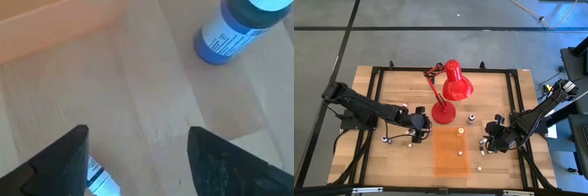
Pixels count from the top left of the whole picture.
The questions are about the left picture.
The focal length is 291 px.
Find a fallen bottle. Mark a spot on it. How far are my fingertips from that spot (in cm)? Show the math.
Where the fingertips would meet: pixel (140, 145), depth ~ 10.9 cm
Fallen bottle: pixel (104, 185), depth ~ 19.5 cm
Forward = object depth - fingertip depth = 19.5 - 10.9 = 8.6 cm
Right of the fingertips ~ -1.6 cm
Down from the fingertips ~ 4.2 cm
Straight-line distance = sqrt(forward**2 + right**2 + down**2) = sqrt(8.6**2 + (-1.6)**2 + 4.2**2) = 9.7 cm
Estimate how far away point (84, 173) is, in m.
0.09
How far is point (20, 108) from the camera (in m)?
0.22
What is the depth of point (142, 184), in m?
0.21
